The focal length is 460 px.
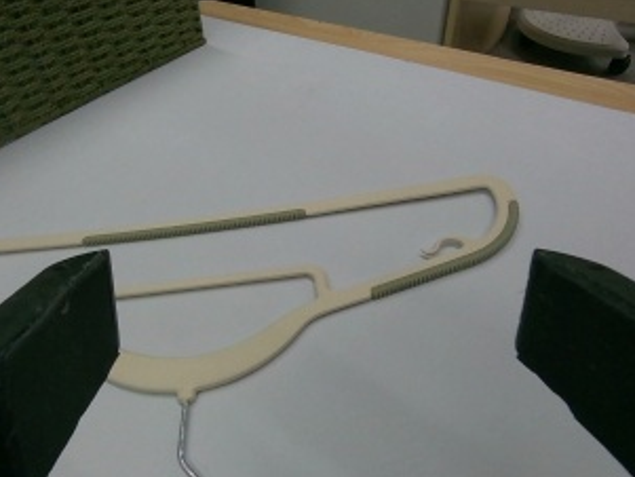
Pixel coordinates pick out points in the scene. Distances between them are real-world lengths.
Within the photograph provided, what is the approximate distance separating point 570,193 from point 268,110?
0.241 metres

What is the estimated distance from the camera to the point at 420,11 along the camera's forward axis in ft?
4.773

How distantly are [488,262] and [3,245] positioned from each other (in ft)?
1.007

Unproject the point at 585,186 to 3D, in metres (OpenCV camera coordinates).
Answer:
(0.174, -0.034, 0.316)

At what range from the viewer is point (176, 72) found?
0.469 metres

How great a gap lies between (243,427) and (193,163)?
21.5cm

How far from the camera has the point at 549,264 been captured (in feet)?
0.300

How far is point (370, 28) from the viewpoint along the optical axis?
5.213 ft

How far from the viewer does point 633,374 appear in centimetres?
7.6

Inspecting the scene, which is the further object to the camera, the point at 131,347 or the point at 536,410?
the point at 131,347

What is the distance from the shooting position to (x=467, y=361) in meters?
0.226

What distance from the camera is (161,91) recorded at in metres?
0.439

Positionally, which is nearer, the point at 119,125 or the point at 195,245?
the point at 195,245

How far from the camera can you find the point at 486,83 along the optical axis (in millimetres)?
422

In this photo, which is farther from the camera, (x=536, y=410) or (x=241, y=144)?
(x=241, y=144)

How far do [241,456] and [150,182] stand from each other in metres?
0.216

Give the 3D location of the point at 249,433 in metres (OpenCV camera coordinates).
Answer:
(-0.030, 0.087, 0.202)

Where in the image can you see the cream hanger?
(197, 229)
